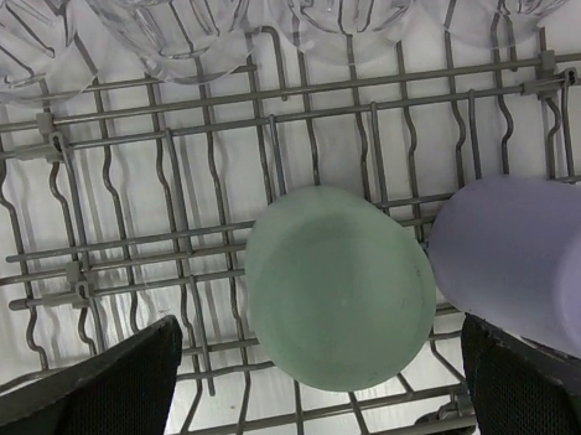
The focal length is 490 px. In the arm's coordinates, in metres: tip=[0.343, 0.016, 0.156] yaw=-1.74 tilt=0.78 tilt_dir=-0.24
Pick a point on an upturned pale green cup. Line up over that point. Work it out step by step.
Upturned pale green cup: pixel (340, 286)
Going straight down, the gripper lands at: (317, 324)
Offset right in the image: about 0.007 m
Offset up in the image: about 0.012 m
Image right, in the arm's axes = (cos(yaw), sin(yaw)) = (cos(-1.74), sin(-1.74)) = (-0.168, -0.986)
Image up, in the arm's axes = (-sin(yaw), cos(yaw)) = (0.986, -0.168)
Move = offset right * image right + offset up * image up = 0.007 * (-0.168, -0.986) + 0.012 * (0.986, -0.168) = (0.011, -0.009) m
Goal = tip + move = (0.343, 0.016) + (0.011, -0.009) = (0.354, 0.007) m
Distance to move = sqrt(0.011^2 + (-0.009)^2) = 0.014 m
Already lined up (within 0.02 m)? 0.014 < 0.02, so yes
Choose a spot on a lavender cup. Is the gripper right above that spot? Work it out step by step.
Lavender cup: pixel (575, 272)
Going straight down, the gripper lands at: (317, 324)
Offset right in the image: about 0.086 m
Offset up in the image: about 0.016 m
Image right, in the arm's axes = (cos(yaw), sin(yaw)) = (cos(-1.74), sin(-1.74)) = (-0.168, -0.986)
Image up, in the arm's axes = (-sin(yaw), cos(yaw)) = (0.986, -0.168)
Move = offset right * image right + offset up * image up = 0.086 * (-0.168, -0.986) + 0.016 * (0.986, -0.168) = (0.001, -0.087) m
Goal = tip + move = (0.343, 0.016) + (0.001, -0.087) = (0.344, -0.071) m
Distance to move = sqrt(0.001^2 + (-0.087)^2) = 0.087 m
Lined up (within 0.02 m)? 0.087 >= 0.02, so no
